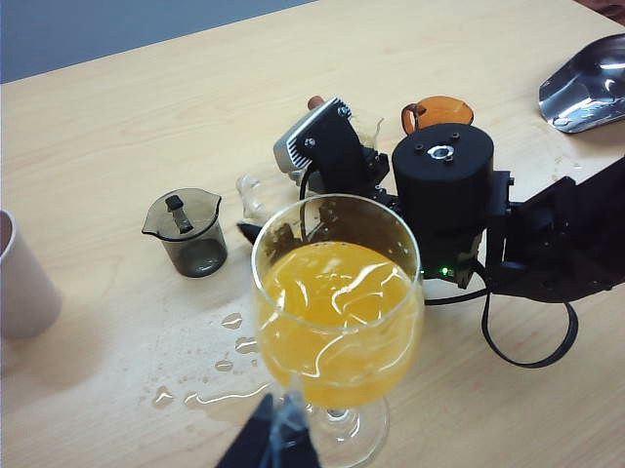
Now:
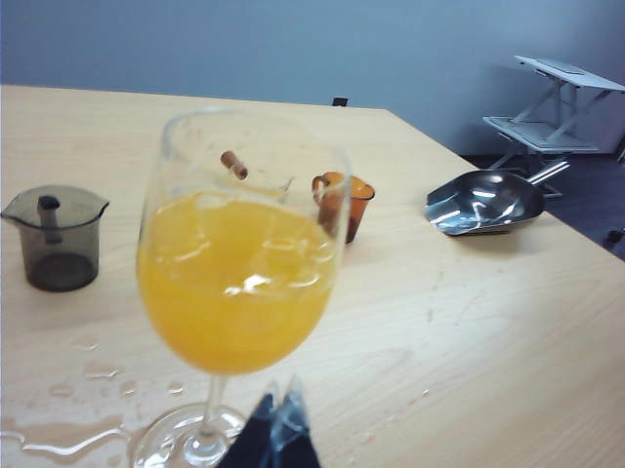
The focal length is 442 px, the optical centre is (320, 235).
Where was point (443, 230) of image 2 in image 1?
[563, 128]
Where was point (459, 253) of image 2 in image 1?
[580, 155]
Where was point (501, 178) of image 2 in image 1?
out of view
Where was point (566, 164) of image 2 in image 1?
out of view
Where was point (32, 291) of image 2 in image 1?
[182, 278]
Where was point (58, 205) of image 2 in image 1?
[182, 204]
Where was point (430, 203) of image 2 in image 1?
[544, 97]
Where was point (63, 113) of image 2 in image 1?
[159, 77]
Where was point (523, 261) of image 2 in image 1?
out of view
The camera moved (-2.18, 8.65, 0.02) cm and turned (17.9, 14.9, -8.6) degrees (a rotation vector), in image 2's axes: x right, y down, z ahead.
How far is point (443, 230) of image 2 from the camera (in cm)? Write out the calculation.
In image 1: (563, 128)
Lens distortion: small
With the camera's turn undone = (563, 128) rotated by (-17.9, -14.9, 8.6) degrees = (429, 297)
Parallax in y = 297 - 230 = 67 px
Pixels from centre = 297 - 235 = 62 px
Depth = (focal length · move down - pixels from centre · move ahead) / parallax = (442 · 8.65 - 62 · 0.02) / 67 = (3823.3 - 1.24) / 67 = 3822.06 / 67 = 57.0 cm
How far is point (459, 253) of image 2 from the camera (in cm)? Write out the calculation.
In image 1: (580, 155)
Lens distortion: small
With the camera's turn undone = (580, 155) rotated by (-17.9, -14.9, 8.6) degrees = (442, 323)
Parallax in y = 323 - 253 = 70 px
Pixels from centre = 323 - 235 = 88 px
Depth = (focal length · move down - pixels from centre · move ahead) / parallax = (442 · 8.65 - 88 · 0.02) / 70 = (3823.3 - 1.76) / 70 = 3821.54 / 70 = 54.6 cm
